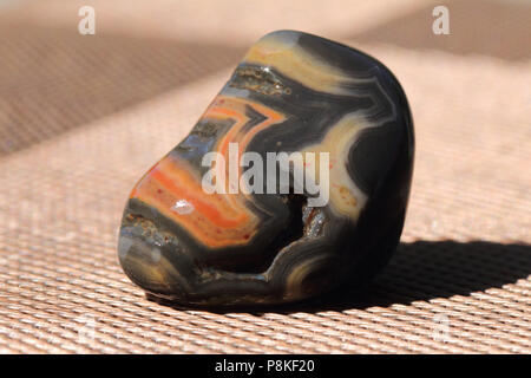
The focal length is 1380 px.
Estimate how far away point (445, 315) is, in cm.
16.8
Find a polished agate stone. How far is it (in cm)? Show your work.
Position in the image: (279, 220)
Edge pixels: (149, 293), (397, 83)
Span in the image = √((397 − 149)² + (293 − 83)²) = 325 px
True span ≈ 3.9 cm
Distance = focal length × true span ÷ span in the image = 1380 × 3.9 ÷ 325 = 16.6 cm
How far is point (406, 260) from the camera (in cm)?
19.1
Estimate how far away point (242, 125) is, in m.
0.167
